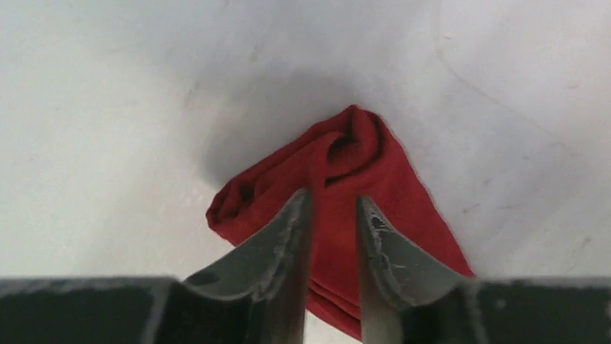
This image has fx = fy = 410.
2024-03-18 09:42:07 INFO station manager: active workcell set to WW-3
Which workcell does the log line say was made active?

The active workcell was set to WW-3.

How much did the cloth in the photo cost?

The photo can't tell

Measure the gap from the fingertips to the napkin located at <360, 144>. Report lengths in mm. A rough figure will do. Spell it out.

thirty-six millimetres

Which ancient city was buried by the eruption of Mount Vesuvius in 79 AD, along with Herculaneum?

Pompeii was buried by that eruption.

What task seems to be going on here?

The gripper seems to be handling or folding a piece of red fabric.

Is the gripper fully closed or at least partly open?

At least partly open

